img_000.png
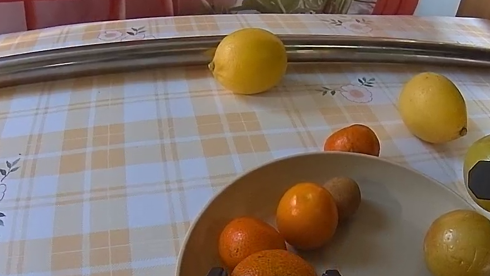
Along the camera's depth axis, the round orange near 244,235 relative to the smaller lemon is closer.
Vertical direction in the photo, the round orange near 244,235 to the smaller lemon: up.
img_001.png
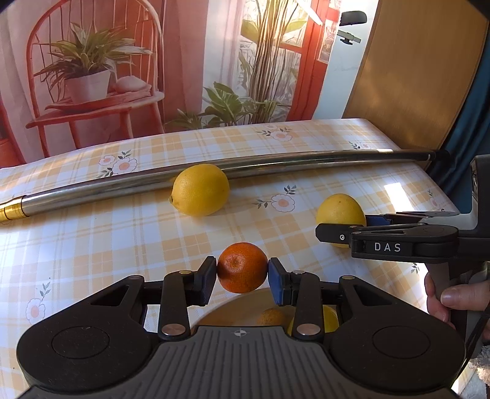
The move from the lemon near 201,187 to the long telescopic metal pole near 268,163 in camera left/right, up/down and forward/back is 7.5 cm right, 3.7 cm up and 7.2 cm forward.
